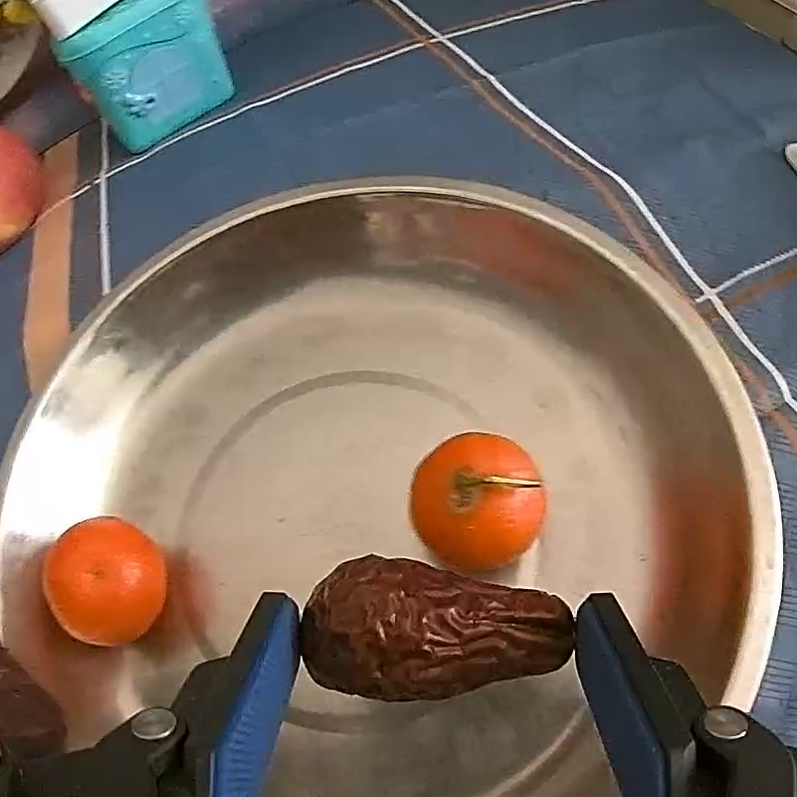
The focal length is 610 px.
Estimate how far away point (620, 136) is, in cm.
23.1
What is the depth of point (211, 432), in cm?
19.8
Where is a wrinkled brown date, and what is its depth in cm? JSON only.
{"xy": [387, 626], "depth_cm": 10.5}
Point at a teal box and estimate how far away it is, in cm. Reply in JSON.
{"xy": [149, 60], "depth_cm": 23.5}
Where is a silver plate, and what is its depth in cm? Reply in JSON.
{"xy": [255, 401], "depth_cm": 20.1}
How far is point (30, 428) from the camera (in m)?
0.173
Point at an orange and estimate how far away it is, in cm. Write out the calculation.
Pixel: (476, 500)
Edges: (430, 453), (526, 549)
Apparent size = √((526 - 430)² + (549 - 453)²) = 136 px
Actual size ≈ 3.5 cm
Depth = focal length × actual size / apparent size = 610 × 3.5 / 136 = 15.7 cm
